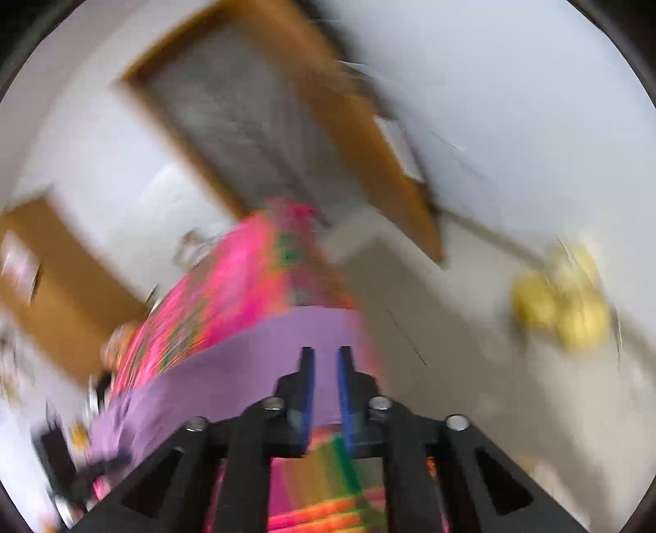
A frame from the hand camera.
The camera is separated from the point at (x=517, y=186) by 0.610 m.
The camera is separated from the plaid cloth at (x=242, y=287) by 0.398 m.
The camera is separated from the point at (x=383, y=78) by 0.776 m.
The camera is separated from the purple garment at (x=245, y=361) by 0.235 m.
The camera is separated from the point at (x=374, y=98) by 0.984 m.
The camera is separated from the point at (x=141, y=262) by 1.453 m.
